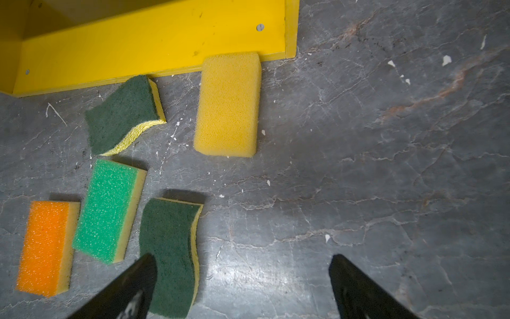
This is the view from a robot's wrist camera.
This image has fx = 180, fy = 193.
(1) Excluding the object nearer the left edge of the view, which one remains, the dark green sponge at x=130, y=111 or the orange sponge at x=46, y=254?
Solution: The dark green sponge.
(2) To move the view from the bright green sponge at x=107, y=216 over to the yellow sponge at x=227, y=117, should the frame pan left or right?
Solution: Right.
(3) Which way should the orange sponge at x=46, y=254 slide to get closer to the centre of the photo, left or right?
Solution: Right.
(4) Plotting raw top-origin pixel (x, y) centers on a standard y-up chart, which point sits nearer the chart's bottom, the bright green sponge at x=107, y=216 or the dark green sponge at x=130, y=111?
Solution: The dark green sponge.
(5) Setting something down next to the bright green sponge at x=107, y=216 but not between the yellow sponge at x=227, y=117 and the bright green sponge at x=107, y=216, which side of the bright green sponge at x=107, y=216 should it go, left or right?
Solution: Left.
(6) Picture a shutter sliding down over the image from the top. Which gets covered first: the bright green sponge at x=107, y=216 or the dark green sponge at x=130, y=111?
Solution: The dark green sponge.
